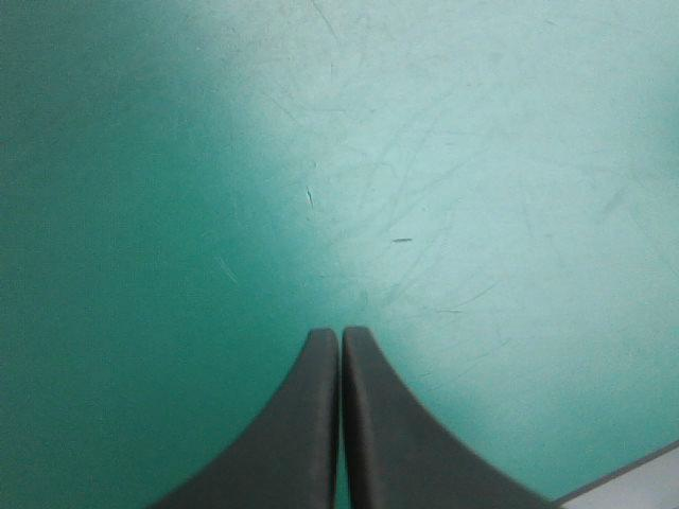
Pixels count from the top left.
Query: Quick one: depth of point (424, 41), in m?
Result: 0.262 m.
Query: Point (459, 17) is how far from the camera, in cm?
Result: 26.3 cm.
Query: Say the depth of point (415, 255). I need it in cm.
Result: 24.5 cm.
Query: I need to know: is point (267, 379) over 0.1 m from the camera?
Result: Yes.
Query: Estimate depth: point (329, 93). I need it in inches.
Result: 10.3 in.
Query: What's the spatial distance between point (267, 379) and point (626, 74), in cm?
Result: 22.2 cm.
